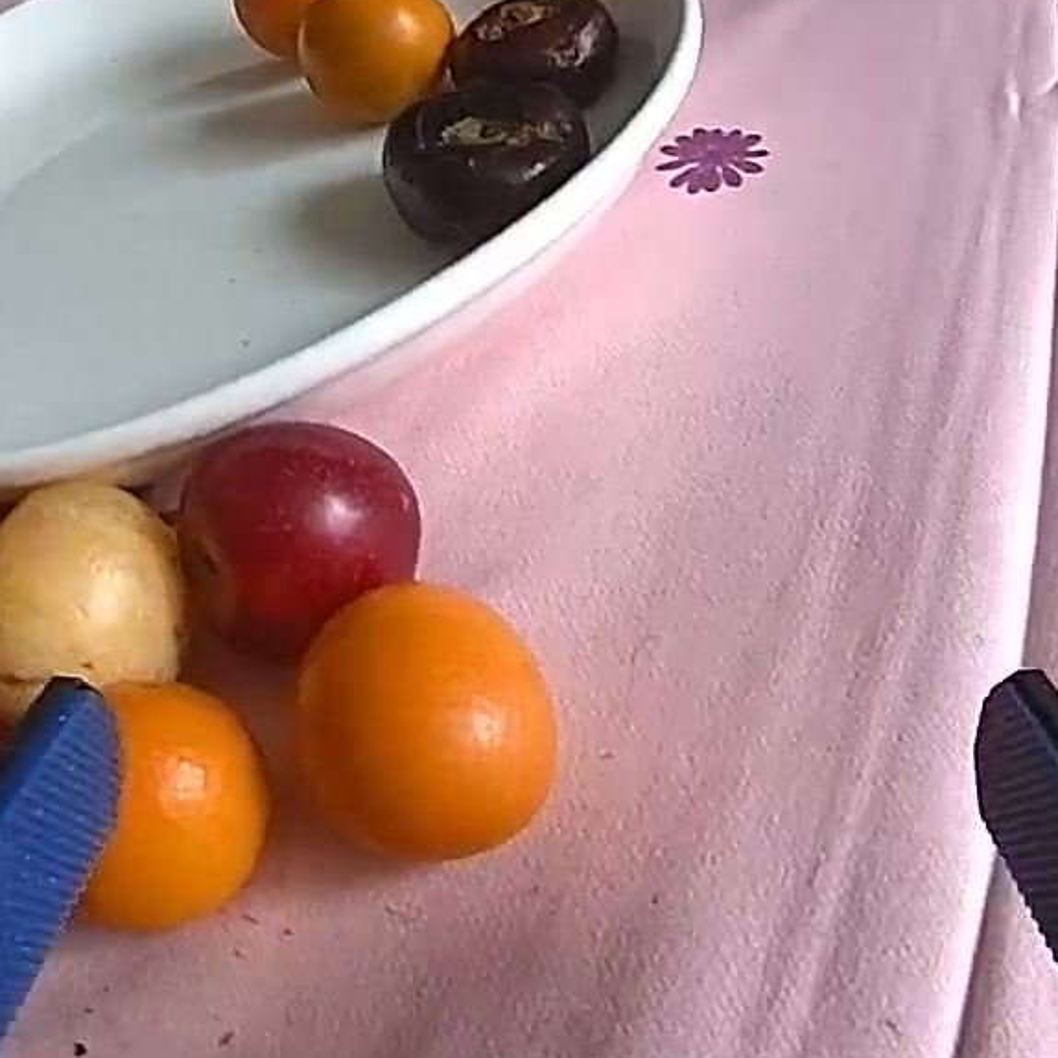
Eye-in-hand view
Relative to the plate located at column 100, row 238, is the camera's pointing error a rightward one? yes
Because of the plate located at column 100, row 238, which side of the frame is the safe lane, right or left? right
Suppose you tipped the photo onto its side so its top edge faced right. Which of the small red tomato-like fruit located at column 293, row 520 or the smooth round orange located at column 428, row 712 would sit nearer the left edge? the smooth round orange
